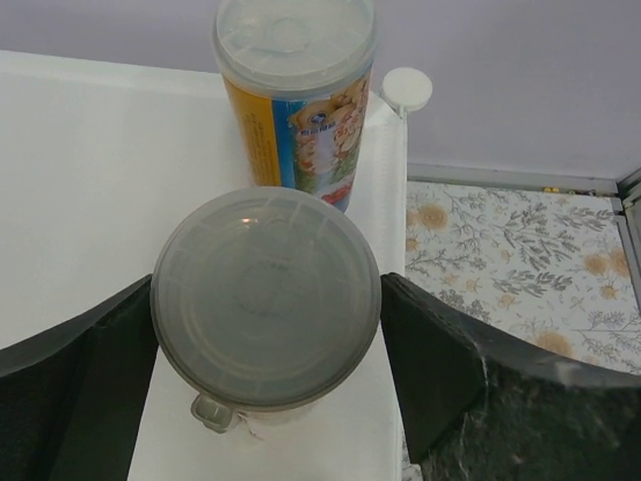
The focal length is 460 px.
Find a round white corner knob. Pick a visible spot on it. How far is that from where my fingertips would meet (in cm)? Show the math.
Where the fingertips would meet: at (272, 279), depth ≈ 14.9 cm
Round white corner knob: at (407, 87), depth ≈ 32.5 cm
Forward = object depth - fingertip depth = 32.5 - 14.9 = 17.6 cm
Right of the fingertips ≈ 9.6 cm
Down from the fingertips ≈ -11.6 cm
Distance = sqrt(forward^2 + right^2 + down^2) = sqrt(17.6^2 + 9.6^2 + (-11.6)^2) = 23.2 cm
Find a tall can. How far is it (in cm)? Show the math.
Position in the image: (294, 27)
Edges: (220, 69), (368, 92)
Size in the image = sqrt((368 - 220)^2 + (92 - 69)^2) = 150 px
True size ≈ 6.0 cm
Distance from the camera = focal length * true size / size in the image = 460 * 6.0 / 150 = 18.4 cm
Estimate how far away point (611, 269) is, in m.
0.599
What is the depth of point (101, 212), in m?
0.292
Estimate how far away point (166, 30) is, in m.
0.489
